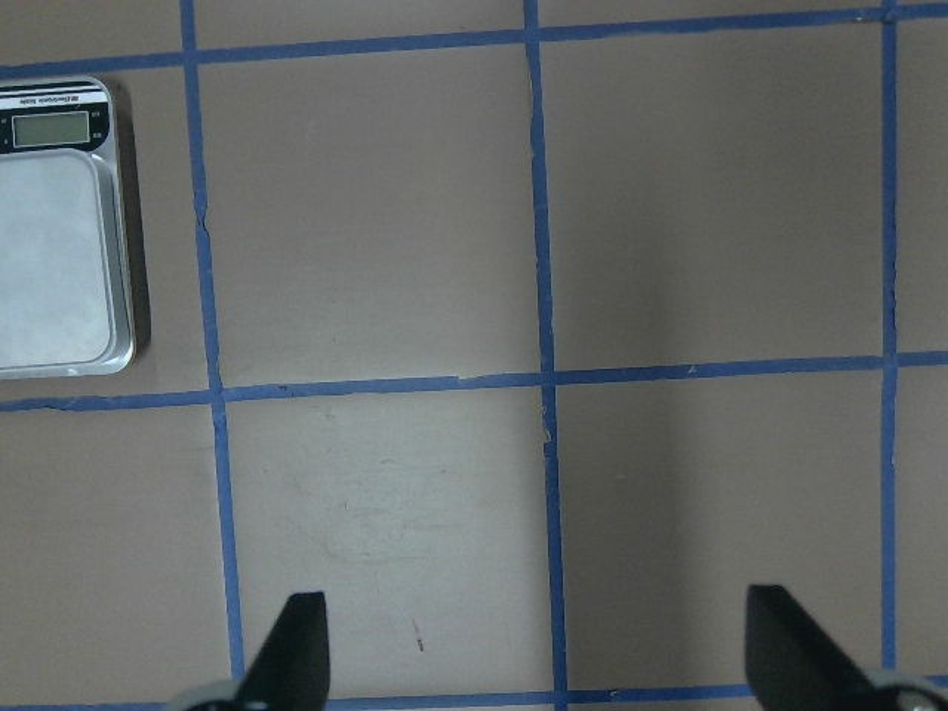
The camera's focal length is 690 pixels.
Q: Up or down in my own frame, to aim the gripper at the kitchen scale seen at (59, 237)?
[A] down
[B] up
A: B
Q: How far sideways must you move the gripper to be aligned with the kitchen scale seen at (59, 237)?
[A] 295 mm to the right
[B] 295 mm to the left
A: B
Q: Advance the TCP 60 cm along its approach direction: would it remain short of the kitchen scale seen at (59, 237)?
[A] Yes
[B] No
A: B
